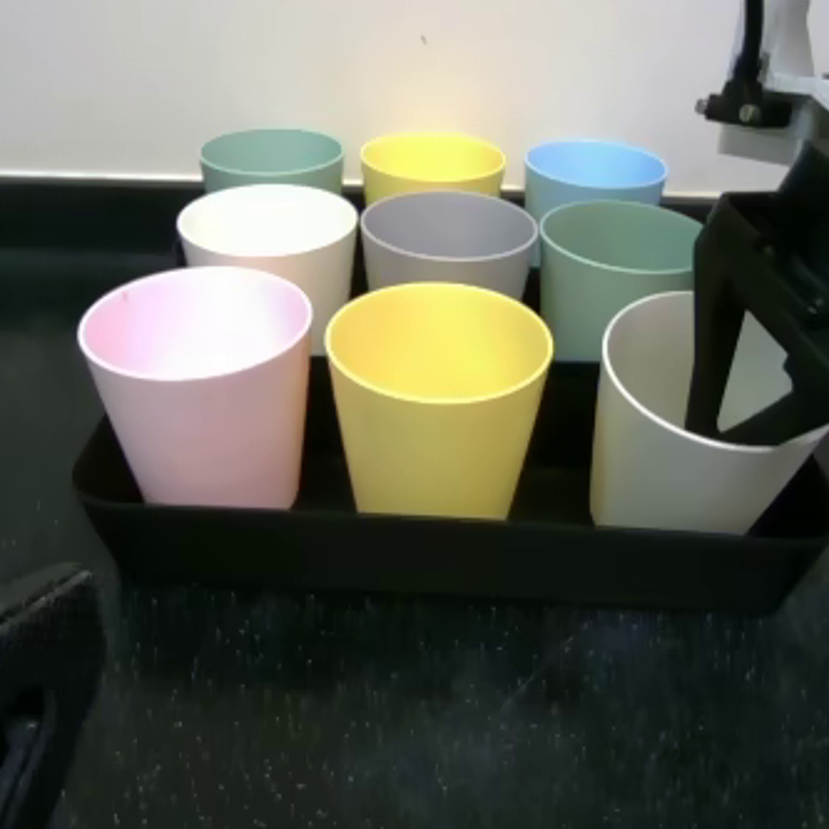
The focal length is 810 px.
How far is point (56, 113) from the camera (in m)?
0.454
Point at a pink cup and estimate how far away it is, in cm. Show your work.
Location: (192, 334)
Edge pixels: (195, 270), (195, 504)
Span in the image = 504 - 270 = 234 px
True span ≈ 8.6 cm
Depth = focal length * true span / span in the image = 810 * 8.6 / 234 = 29.8 cm
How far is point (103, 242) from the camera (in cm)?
48.9
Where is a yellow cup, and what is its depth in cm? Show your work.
Location: (441, 347)
Edge pixels: (439, 285), (439, 514)
Span in the image = 514 - 285 = 229 px
True span ≈ 8.3 cm
Depth = focal length * true span / span in the image = 810 * 8.3 / 229 = 29.4 cm
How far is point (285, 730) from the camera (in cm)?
24.3
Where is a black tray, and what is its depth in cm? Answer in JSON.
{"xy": [314, 546], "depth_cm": 27.4}
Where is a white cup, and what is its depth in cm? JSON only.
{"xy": [678, 481], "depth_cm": 25.3}
